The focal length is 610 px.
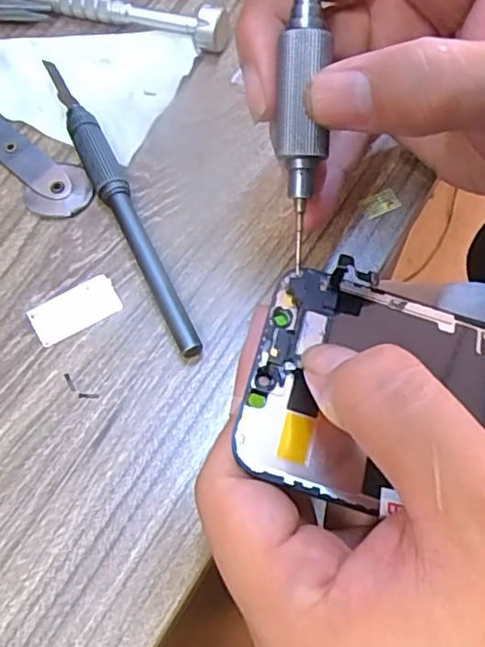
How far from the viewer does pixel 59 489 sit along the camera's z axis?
19.9 cm

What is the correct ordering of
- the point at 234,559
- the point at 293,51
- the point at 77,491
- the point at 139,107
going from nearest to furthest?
1. the point at 234,559
2. the point at 293,51
3. the point at 77,491
4. the point at 139,107

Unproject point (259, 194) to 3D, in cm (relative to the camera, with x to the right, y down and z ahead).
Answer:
(0.7, -5.2, 24.7)

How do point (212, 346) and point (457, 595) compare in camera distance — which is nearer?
point (457, 595)

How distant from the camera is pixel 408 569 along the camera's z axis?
0.134 m

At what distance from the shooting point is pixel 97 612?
0.183m

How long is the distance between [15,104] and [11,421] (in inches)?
5.57

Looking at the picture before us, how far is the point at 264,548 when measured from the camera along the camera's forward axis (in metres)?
0.146

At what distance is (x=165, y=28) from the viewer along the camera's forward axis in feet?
0.919

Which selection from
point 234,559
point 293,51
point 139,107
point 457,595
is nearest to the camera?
point 457,595

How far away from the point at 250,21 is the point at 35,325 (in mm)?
126

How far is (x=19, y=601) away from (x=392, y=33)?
0.213 meters

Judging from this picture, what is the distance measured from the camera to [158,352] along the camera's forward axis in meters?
0.219

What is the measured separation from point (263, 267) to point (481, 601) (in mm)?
140

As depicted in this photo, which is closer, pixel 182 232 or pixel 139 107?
pixel 182 232

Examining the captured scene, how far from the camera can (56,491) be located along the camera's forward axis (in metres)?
0.199

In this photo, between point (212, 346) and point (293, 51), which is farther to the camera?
point (212, 346)

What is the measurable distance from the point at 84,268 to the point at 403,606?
0.162m

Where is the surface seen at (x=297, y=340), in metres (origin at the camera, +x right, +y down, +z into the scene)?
(0.016, 0.005, 0.178)

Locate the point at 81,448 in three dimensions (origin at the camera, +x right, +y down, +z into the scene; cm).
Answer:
(-5.3, 4.1, 20.5)

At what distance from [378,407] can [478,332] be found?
72mm

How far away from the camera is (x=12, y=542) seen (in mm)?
192

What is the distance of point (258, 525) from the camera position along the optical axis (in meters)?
0.149
